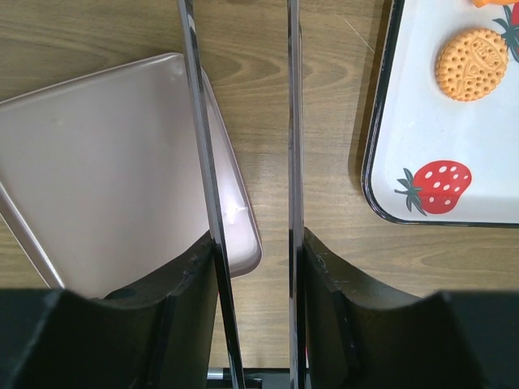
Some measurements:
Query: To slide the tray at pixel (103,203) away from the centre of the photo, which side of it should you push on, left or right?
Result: right
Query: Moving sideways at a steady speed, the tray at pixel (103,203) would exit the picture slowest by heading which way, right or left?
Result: right
